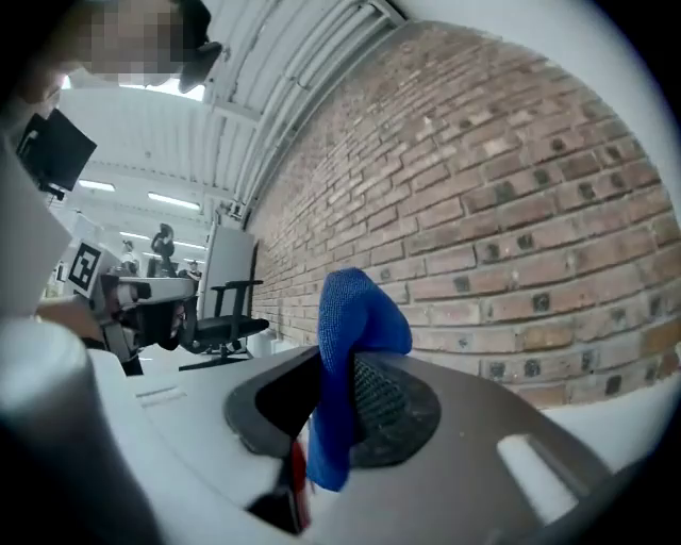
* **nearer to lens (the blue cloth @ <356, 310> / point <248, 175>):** the blue cloth @ <356, 310>
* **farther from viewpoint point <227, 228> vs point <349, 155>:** point <227, 228>
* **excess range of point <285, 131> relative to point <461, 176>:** 115.4 cm
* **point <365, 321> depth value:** 10.1 cm
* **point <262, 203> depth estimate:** 222.3 cm
